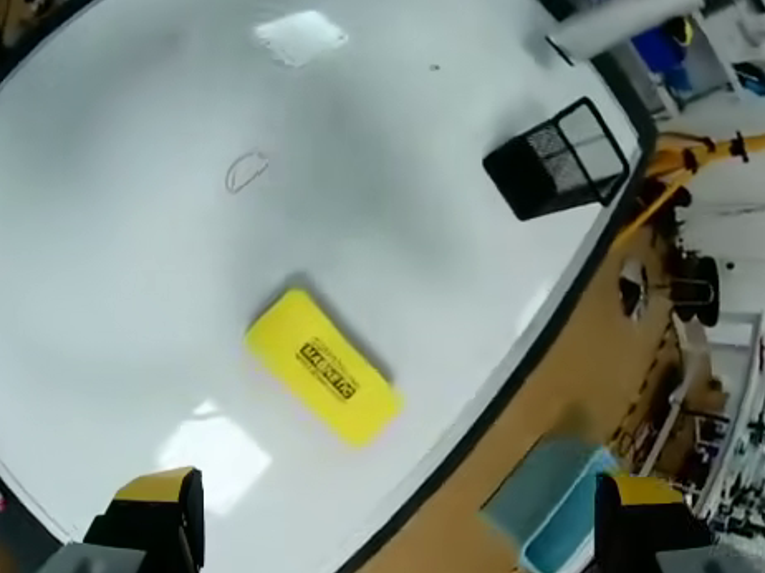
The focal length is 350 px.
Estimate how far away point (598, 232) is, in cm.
36.1
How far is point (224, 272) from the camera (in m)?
0.213
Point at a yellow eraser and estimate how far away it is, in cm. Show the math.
Pixel: (293, 338)
Edge pixels: (297, 395), (352, 345)
Apparent size = √((352 - 297)² + (395 - 345)²) = 74 px
Real size ≈ 4.8 cm
Distance = focal length × real size / apparent size = 350 × 4.8 / 74 = 22.7 cm
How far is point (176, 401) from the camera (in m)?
0.201
